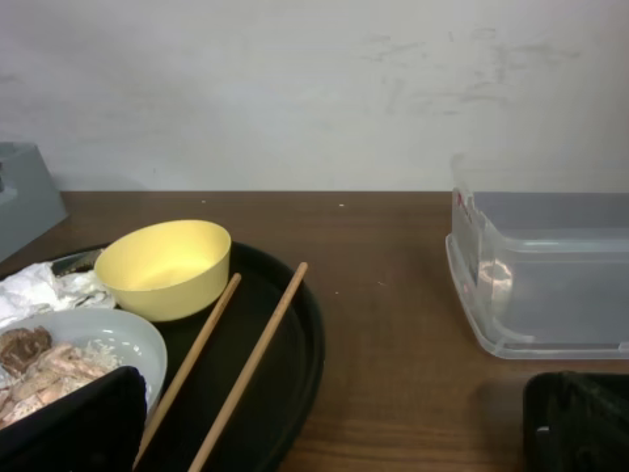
Operator: So which is further, the spot at pixel 308,25 or the spot at pixel 346,295?
Robot: spot at pixel 308,25
Operator: Tell me the distance from the viewpoint to the spot at pixel 608,67. Use meters.
Robot: 0.491
Operator: If you measured straight from the spot at pixel 346,295 to the spot at pixel 323,373 with a ruler, what would you get, in meters?
Robot: 0.115
Operator: So how far is the spot at pixel 79,75 from the spot at pixel 351,138, in meters?
Robot: 0.388
Operator: Is the spot at pixel 351,138 less than 0.3 m away from where the picture was taken? Reply YES or NO.
Robot: NO
Operator: how far away is the spot at pixel 323,373 from the camera in this shot
Use meters.
Robot: 0.304
Operator: Q: distance between the spot at pixel 608,67 and the spot at pixel 589,420, in meters?
Robot: 0.570
Operator: i need the depth for the spot at pixel 79,75
Use meters.
Robot: 0.609
